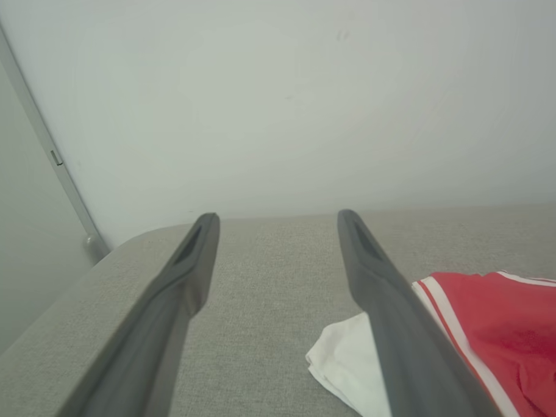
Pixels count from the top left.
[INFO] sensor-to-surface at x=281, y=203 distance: 26.3 inches.
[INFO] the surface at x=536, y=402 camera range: 6.5 inches.
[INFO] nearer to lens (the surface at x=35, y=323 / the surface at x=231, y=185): The surface at x=35, y=323.
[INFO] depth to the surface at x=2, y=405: 10.2 inches.
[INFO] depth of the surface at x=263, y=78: 21.8 inches.
